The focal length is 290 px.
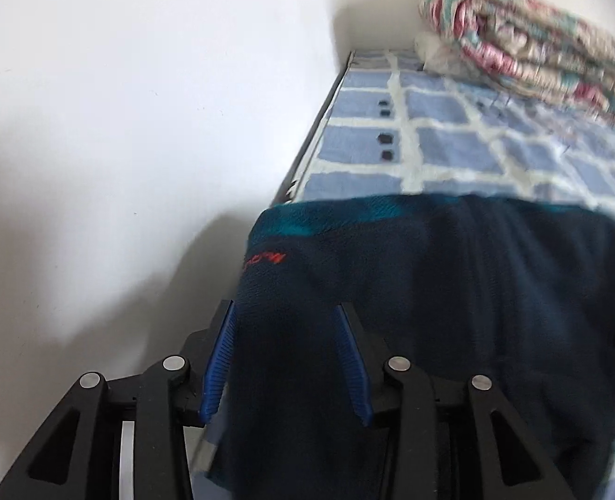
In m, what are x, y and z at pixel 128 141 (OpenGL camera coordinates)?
(-0.096, 0.059, -0.125)

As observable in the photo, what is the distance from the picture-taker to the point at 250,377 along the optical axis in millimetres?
114

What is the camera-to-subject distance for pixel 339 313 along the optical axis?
0.106m

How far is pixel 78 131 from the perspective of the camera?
0.092 meters

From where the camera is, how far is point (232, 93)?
0.220 metres

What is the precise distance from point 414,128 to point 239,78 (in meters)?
0.310

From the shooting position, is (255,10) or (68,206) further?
(255,10)

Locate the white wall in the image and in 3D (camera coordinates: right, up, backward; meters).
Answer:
(118, 105), at (-0.097, 0.075, -0.112)

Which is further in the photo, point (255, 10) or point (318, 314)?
point (255, 10)

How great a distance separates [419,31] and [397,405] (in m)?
1.252

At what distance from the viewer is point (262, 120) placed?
0.286 metres

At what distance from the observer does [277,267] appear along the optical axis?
145mm

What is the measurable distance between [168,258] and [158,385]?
0.125 metres

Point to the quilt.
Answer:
[529,39]

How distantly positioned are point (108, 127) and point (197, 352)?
11.8cm

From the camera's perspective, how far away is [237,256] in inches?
10.31

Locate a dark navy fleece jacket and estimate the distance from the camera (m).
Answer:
[468,292], 0.134 m

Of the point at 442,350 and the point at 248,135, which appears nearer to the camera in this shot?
the point at 442,350

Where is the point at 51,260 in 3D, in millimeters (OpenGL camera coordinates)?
(-112, -6, -89)

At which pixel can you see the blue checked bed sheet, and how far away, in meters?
[445, 142], 0.375 meters

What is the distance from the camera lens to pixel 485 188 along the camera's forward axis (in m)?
0.294
